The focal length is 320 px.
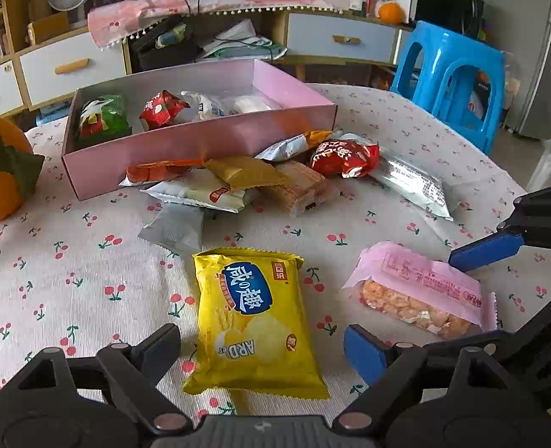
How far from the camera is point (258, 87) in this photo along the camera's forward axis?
42.4 cm

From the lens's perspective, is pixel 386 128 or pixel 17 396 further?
pixel 386 128

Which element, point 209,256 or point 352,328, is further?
point 209,256

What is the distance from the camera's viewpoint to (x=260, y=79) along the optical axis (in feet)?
1.345

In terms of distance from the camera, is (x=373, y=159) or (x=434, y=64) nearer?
(x=373, y=159)

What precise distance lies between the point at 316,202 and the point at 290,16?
3.213 feet

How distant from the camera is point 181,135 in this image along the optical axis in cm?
23.7

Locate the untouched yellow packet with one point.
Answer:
(254, 322)

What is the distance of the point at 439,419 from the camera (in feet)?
0.169

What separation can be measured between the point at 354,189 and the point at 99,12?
3.387ft

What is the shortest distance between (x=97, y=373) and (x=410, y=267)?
0.533 feet

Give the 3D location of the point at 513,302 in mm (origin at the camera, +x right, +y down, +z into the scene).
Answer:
(183, 54, 183)

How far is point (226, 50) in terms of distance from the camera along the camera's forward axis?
0.932m

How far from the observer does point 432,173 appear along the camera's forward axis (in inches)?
11.83

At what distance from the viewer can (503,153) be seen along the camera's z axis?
1.247m

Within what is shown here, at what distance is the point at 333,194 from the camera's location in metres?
0.256

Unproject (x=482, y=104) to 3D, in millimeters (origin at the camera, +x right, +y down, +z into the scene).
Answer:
(1078, -650, 1290)

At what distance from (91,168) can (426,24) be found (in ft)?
3.569
